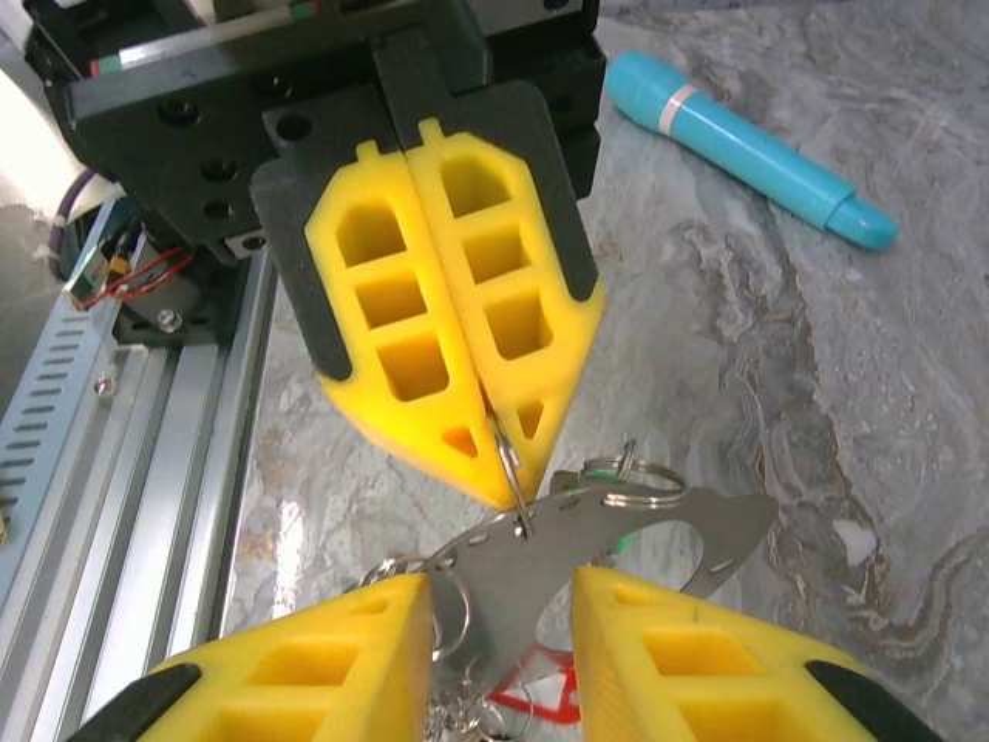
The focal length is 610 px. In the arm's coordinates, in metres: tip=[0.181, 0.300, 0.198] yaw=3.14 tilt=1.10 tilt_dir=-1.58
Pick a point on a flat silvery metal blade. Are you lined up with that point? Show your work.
Flat silvery metal blade: pixel (535, 572)
Going straight down, the gripper lands at: (501, 656)
Gap right in the picture: about 0.007 m
Gap up in the picture: about 0.011 m
Picture right, in the arm's axes = (cos(yaw), sin(yaw)) = (cos(3.14), sin(3.14)) = (-1.000, 0.002)
Picture up, in the arm's axes = (-sin(yaw), cos(yaw)) = (-0.002, -1.000)
Move = gap right * picture right + gap up * picture up = 0.007 * (-1.000, 0.002) + 0.011 * (-0.002, -1.000) = (-0.007, -0.011) m
Target = tip + move = (0.181, 0.300) + (-0.007, -0.011) = (0.174, 0.289) m
Distance to move = sqrt((-0.007)^2 + (-0.011)^2) = 0.013 m
Lined up (within 0.02 m)? 0.013 < 0.02, so yes
